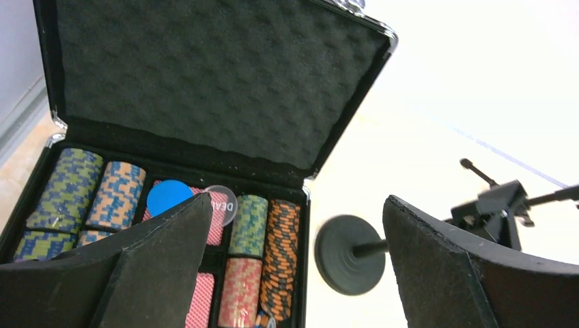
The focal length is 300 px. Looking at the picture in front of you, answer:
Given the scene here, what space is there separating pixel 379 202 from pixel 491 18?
0.336 metres

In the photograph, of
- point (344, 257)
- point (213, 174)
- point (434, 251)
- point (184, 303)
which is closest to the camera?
point (434, 251)

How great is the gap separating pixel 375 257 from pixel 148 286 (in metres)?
0.380

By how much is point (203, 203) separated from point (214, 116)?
0.683ft

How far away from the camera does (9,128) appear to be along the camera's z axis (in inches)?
12.96

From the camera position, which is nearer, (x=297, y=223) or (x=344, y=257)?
(x=297, y=223)

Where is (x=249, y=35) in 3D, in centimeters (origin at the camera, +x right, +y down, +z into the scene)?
(-4.1, -11.8, 27.0)

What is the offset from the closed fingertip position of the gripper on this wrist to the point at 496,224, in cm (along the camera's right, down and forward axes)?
(15.9, 2.8, 8.0)

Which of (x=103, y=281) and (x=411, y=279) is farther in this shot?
(x=411, y=279)

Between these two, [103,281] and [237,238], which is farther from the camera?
[237,238]

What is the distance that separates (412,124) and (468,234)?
0.532 metres

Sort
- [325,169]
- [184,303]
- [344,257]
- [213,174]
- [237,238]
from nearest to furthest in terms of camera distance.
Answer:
1. [184,303]
2. [237,238]
3. [213,174]
4. [344,257]
5. [325,169]

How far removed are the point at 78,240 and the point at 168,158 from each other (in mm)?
118

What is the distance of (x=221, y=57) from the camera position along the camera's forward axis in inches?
11.11

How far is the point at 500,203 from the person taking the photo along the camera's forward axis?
23.5 centimetres

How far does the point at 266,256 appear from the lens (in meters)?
0.345

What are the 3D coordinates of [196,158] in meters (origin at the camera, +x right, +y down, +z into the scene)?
(-0.116, -0.007, 0.351)

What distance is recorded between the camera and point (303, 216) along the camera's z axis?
0.382 metres

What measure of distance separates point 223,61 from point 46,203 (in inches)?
8.34

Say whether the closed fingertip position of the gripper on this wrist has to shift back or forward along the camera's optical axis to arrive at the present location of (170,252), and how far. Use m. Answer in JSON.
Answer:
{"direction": "back", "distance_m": 0.047}

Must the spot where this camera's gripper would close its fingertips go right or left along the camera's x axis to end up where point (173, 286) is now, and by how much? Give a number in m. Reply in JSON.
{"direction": "left", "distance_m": 0.043}

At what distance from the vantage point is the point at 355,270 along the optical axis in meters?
0.397

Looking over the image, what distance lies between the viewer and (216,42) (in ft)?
0.892

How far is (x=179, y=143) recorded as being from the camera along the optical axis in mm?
344

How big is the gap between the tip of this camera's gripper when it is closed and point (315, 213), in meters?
0.284

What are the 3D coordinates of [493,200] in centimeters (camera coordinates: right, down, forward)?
(16.1, 2.9, 23.6)

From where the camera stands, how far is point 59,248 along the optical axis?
262 mm
